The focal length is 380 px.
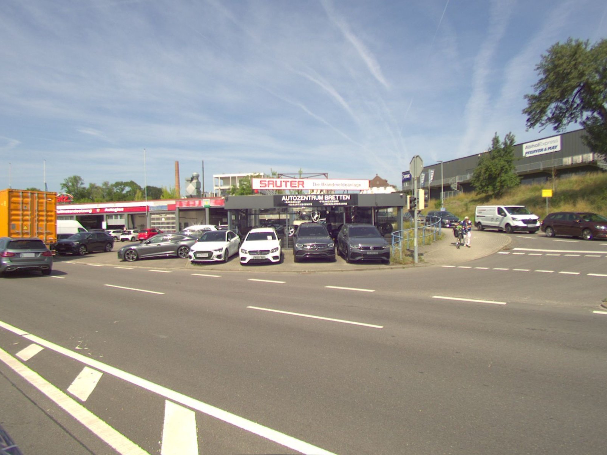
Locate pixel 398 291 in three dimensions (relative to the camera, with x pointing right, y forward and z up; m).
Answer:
(2.54, 10.43, -1.69)

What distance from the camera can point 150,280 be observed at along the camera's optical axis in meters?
12.9

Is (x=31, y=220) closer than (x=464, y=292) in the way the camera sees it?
No

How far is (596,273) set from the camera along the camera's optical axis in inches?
469

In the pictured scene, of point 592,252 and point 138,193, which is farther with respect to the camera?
point 138,193

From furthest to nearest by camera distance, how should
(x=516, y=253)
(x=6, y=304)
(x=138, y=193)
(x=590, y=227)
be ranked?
(x=138, y=193), (x=590, y=227), (x=516, y=253), (x=6, y=304)

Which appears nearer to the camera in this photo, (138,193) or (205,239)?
(205,239)

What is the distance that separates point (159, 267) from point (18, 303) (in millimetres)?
9818

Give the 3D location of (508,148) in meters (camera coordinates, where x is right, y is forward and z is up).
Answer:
(26.70, 51.49, 10.06)

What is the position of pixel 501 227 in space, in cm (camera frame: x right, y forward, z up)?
(1415, 2821, 2)

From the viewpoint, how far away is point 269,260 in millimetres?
16275

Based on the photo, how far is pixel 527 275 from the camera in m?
12.4

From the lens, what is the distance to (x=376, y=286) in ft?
37.2

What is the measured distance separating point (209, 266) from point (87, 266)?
7.27 metres

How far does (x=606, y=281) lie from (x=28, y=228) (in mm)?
24488

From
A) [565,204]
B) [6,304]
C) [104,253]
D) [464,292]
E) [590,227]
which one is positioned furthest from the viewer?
[565,204]

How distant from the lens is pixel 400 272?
48.4ft

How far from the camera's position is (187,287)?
36.1 feet

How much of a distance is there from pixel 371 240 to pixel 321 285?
19.2 ft

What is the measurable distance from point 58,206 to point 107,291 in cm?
1376

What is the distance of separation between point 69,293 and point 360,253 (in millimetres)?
10847

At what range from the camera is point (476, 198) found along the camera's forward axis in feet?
198

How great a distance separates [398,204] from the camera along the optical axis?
2298cm
